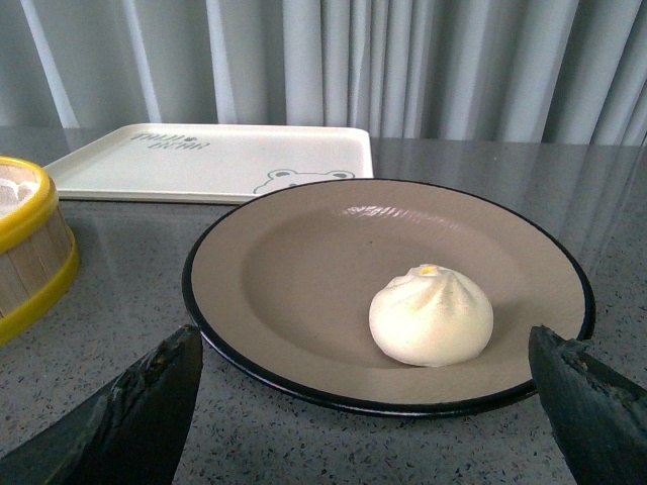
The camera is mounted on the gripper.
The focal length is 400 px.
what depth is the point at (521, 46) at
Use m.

Looks like 0.576m.

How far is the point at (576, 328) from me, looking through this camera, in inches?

It's 7.2in away.

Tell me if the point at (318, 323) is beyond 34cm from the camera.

no

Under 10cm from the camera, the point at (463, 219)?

no

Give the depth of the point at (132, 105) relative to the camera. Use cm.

68.2cm or so.

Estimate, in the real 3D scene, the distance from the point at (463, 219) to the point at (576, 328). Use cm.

I'd say 12.3cm.

